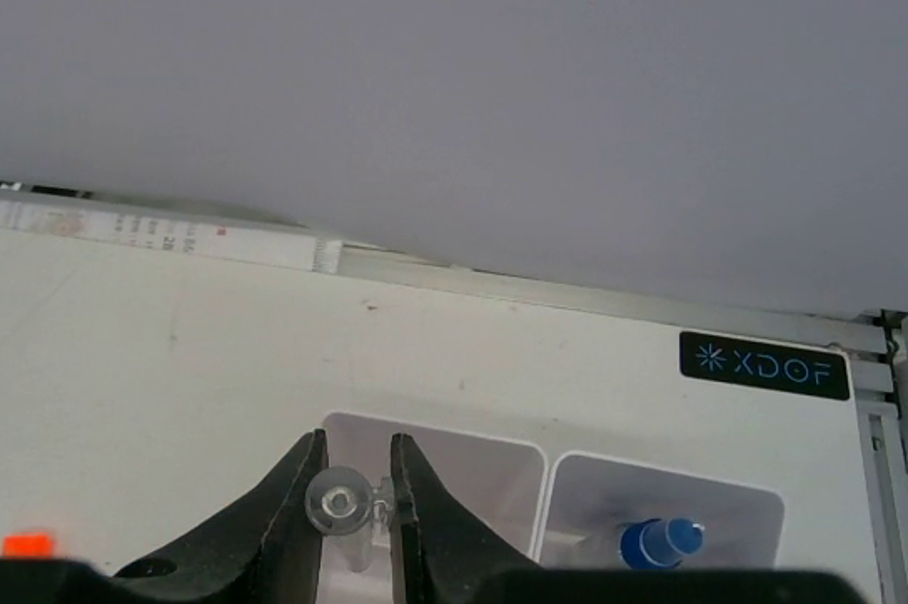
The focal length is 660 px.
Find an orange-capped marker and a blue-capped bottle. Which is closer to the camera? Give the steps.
Orange-capped marker: at (35, 543), depth ≈ 36.8 cm
Blue-capped bottle: at (658, 544), depth ≈ 26.5 cm
Depths: 26.5 < 36.8
Closer: blue-capped bottle
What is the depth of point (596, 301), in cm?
46.8
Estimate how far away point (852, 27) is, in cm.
28.3
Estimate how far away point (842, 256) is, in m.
0.409
